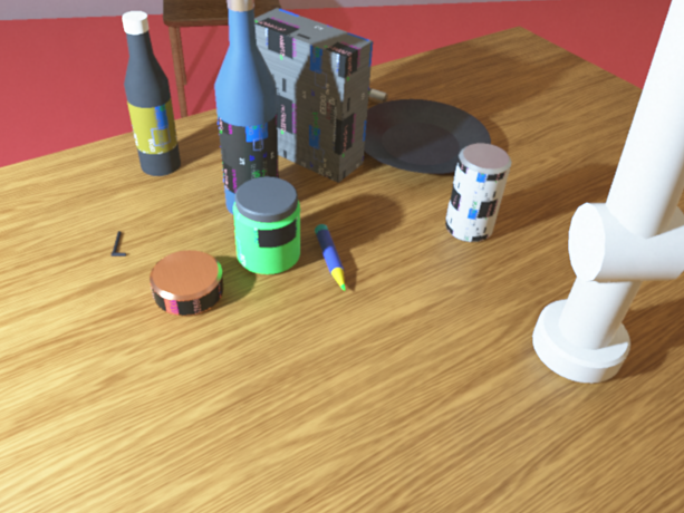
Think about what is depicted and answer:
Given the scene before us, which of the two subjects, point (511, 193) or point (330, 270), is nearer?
point (330, 270)

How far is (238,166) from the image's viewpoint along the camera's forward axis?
2.707 feet

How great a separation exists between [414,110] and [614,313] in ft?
1.843

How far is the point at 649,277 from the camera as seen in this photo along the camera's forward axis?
0.612 metres

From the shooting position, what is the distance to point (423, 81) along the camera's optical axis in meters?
1.202

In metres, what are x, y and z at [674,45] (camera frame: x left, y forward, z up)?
(-0.263, 0.503, 0.167)

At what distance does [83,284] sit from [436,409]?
1.480 feet

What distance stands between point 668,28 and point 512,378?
0.382m

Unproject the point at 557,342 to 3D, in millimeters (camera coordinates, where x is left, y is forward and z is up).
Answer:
(-237, 702, -95)

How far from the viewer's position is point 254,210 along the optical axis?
74.2 cm

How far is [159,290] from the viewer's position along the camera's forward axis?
2.402 ft

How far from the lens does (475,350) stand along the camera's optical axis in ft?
2.405

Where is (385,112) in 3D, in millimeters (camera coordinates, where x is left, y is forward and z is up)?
(-74, 1085, 247)

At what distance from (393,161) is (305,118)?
15.7 cm

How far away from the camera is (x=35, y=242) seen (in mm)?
830

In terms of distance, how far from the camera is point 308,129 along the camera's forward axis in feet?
3.053

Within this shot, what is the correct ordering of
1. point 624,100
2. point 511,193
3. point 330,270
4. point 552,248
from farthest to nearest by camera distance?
point 624,100 → point 511,193 → point 552,248 → point 330,270

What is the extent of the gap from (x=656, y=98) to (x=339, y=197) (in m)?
0.483

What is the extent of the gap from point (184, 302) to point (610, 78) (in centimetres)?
96.6

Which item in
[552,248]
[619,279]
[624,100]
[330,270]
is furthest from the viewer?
[624,100]

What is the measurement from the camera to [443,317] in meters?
0.769
